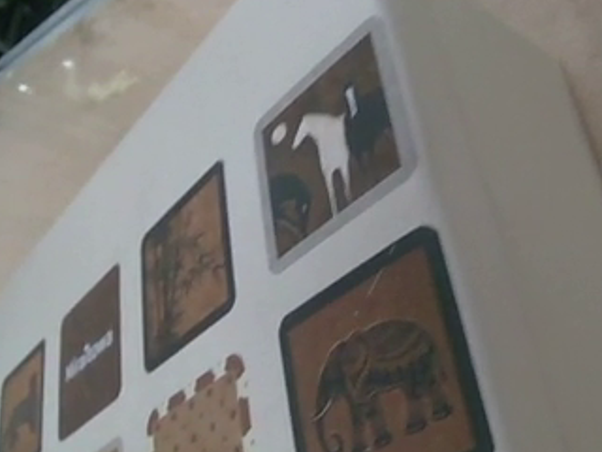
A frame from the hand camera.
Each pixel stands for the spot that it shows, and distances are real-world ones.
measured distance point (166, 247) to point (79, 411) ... 5.5 centimetres
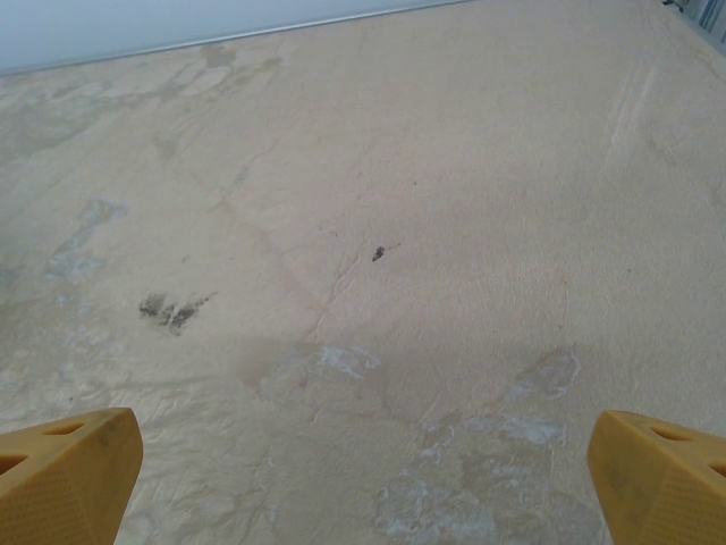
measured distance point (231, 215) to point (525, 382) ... 16.4 centimetres
